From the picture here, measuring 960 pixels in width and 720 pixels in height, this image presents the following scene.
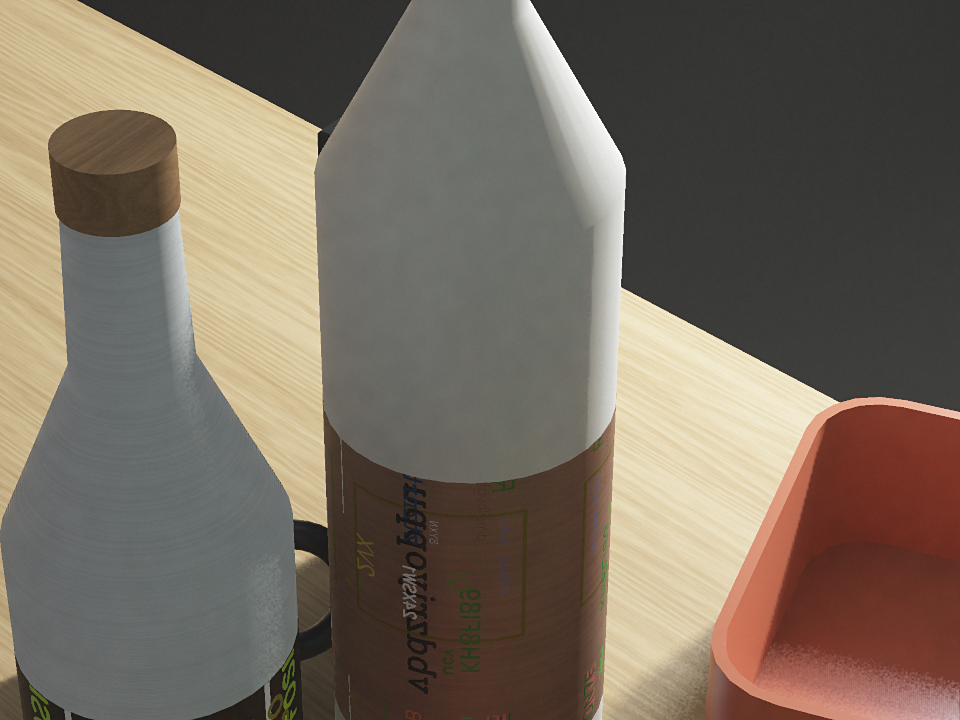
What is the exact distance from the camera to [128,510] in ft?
2.067

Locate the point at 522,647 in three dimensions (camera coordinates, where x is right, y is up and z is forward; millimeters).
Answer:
(13, -87, 771)

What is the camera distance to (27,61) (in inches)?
49.30

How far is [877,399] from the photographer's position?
3.004ft

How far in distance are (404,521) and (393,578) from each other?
24 mm

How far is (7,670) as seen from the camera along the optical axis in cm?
89.4

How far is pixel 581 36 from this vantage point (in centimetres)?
282.0

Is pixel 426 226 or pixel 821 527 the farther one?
pixel 821 527

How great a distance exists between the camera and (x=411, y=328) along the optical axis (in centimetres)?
70.4

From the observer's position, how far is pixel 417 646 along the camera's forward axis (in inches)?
30.34

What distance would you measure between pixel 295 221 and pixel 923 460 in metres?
0.336

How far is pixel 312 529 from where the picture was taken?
842mm

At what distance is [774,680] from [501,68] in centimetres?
29.6

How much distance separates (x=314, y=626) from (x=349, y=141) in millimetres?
226

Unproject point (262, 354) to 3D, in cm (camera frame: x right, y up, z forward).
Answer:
(-8.9, 0.2, 105.1)

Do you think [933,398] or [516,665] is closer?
[516,665]

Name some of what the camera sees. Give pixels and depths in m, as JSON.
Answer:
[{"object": "bottle", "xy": [143, 476], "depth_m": 0.628}]

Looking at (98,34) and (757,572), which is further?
(98,34)
